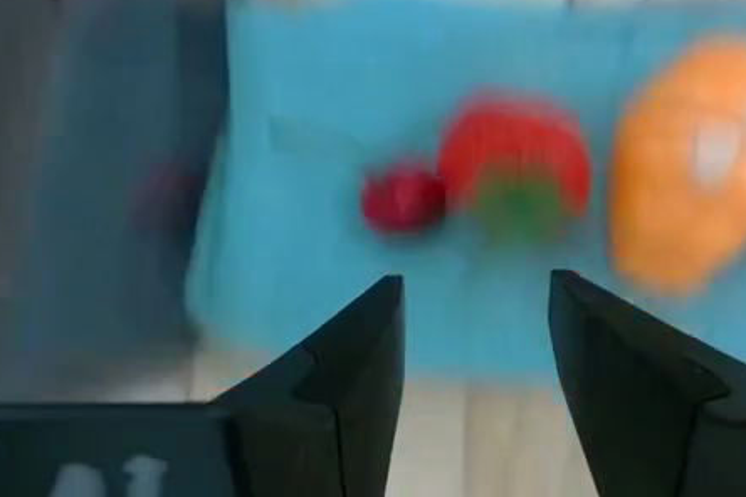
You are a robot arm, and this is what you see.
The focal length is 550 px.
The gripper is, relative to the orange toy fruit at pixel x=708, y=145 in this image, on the left.
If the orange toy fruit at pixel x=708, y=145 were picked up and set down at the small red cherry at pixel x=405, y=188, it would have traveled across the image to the left.
